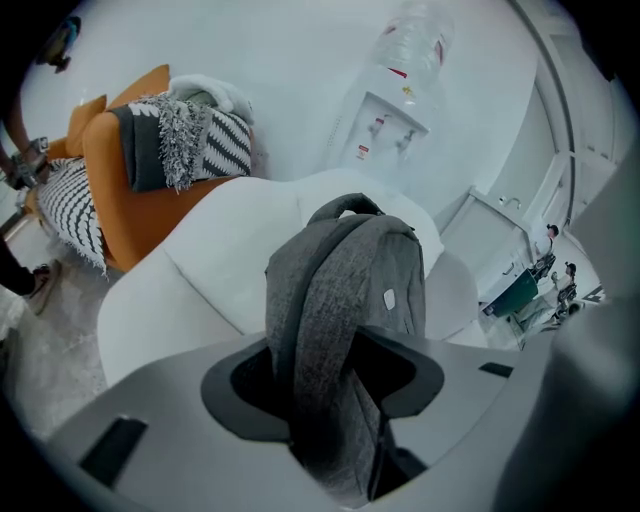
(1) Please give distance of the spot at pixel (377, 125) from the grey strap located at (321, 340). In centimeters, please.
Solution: approx. 53.4 cm
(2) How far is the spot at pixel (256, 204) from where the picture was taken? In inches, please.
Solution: approx. 9.0 in
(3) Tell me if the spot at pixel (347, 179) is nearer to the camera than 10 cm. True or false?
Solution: false
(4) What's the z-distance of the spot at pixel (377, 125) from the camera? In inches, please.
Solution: approx. 13.7 in
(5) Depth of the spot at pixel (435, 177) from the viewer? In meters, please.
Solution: approx. 0.719 m
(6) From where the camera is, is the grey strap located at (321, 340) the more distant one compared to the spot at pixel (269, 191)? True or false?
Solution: false
